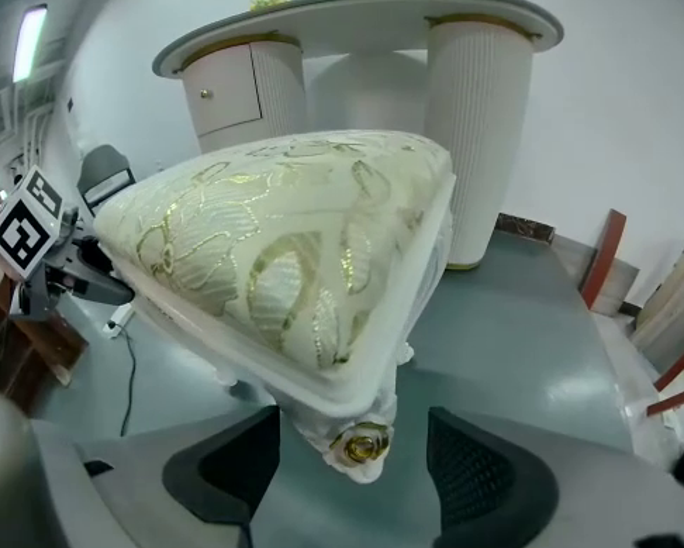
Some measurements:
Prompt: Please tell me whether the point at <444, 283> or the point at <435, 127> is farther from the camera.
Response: From the camera's viewpoint, the farther of the point at <444, 283> and the point at <435, 127> is the point at <444, 283>.

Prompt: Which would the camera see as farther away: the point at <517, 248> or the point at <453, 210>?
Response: Ranking the point at <517, 248> and the point at <453, 210> by depth, the farther comes out as the point at <517, 248>.

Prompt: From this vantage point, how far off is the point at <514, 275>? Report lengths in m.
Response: The distance between the lens and the point at <514, 275> is 0.649m.

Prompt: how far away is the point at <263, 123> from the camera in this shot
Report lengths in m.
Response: Looking through the camera, the point at <263, 123> is about 0.557m away.

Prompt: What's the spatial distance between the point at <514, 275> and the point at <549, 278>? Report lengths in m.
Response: The direct distance between the point at <514, 275> and the point at <549, 278> works out to 0.198m.

